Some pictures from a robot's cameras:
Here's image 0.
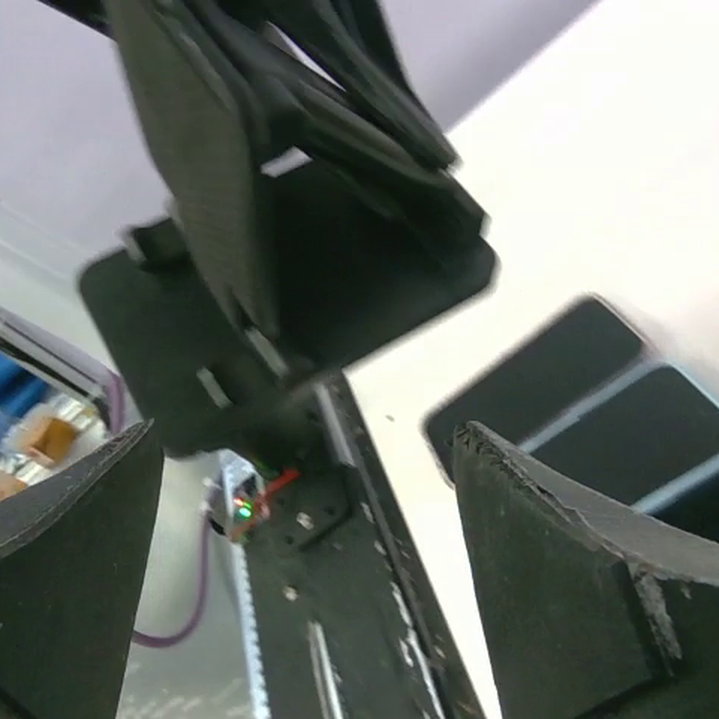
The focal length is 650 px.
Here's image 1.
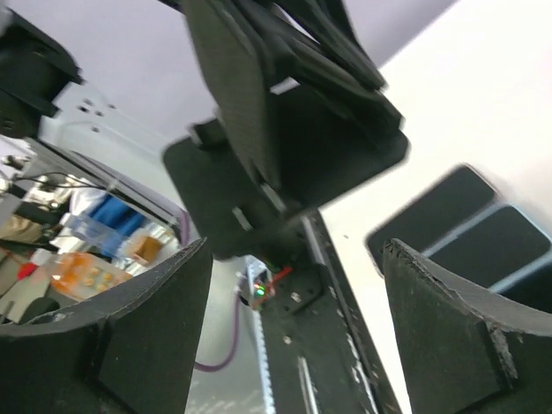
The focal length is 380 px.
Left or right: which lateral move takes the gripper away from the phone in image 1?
left
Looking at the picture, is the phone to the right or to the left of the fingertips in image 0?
right
